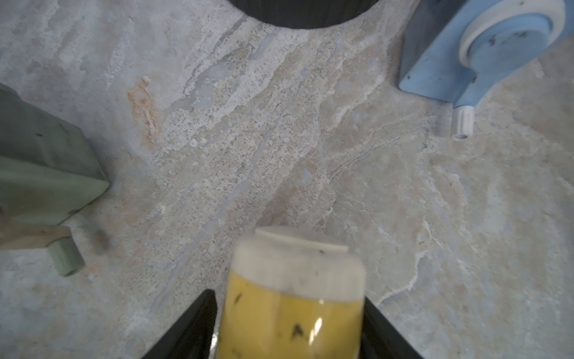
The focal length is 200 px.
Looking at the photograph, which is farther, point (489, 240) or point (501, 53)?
point (489, 240)

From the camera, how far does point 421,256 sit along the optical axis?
0.14m

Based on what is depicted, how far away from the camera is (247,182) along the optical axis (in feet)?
0.48

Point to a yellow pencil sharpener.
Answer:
(291, 314)

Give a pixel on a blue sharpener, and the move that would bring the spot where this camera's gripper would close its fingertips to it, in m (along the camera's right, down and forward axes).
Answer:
(481, 52), offset (0.100, -0.111, 0.005)

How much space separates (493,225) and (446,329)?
0.07 m

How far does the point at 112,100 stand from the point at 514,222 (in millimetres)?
311

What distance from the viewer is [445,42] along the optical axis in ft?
0.37

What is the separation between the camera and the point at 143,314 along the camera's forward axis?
0.13m

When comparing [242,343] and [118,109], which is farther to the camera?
[118,109]

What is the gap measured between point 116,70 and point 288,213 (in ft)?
0.58

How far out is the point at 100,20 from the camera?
0.17m

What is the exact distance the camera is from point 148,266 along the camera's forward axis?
0.445 ft

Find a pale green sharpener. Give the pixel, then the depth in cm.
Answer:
[47,173], 10.2 cm

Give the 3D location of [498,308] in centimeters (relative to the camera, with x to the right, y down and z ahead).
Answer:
(14.2, 7.8, 13.2)

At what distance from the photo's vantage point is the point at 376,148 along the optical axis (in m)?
0.15

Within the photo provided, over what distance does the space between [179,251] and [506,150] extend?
24.8cm

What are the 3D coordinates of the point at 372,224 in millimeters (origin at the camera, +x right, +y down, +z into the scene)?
(63, 28, 141)

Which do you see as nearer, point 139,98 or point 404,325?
point 404,325

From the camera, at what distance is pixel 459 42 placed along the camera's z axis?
111 mm
